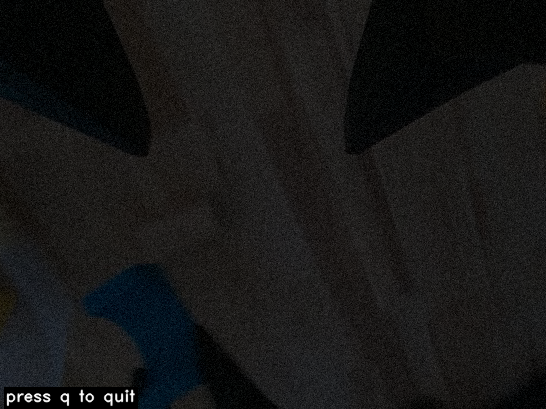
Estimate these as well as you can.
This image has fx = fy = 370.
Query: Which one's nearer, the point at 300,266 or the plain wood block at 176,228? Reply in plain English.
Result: Should be the plain wood block at 176,228.
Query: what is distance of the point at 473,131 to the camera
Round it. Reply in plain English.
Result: The point at 473,131 sits about 0.35 meters away.
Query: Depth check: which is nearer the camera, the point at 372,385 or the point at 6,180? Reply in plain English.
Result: Should be the point at 6,180.
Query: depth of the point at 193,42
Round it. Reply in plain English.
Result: Roughly 0.27 meters.
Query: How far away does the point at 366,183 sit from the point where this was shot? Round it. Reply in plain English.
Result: 0.34 meters.
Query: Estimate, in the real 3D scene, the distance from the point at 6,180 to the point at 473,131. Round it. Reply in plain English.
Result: About 0.40 meters apart.
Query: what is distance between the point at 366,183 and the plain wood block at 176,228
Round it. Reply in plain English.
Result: Around 0.17 meters.
